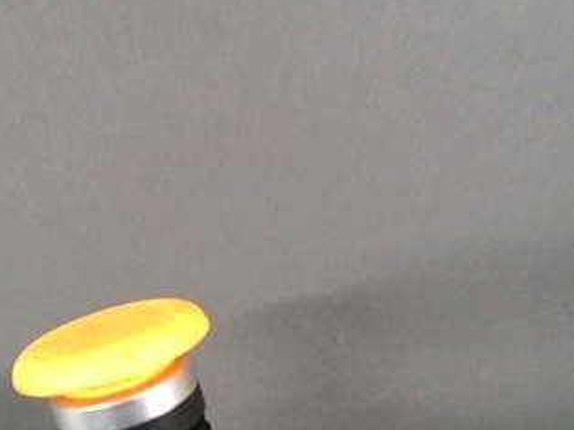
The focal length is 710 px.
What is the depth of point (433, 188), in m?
0.222
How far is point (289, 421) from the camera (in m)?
0.233
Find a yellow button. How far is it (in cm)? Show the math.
Pixel: (103, 355)
Opposite edges: (13, 384), (207, 320)
Apparent span = √((207 − 13)² + (384 − 320)²) = 204 px
Actual span ≈ 4.0 cm
Depth = focal length × actual span / apparent span = 710 × 4.0 / 204 = 13.9 cm
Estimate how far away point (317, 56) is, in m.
0.215
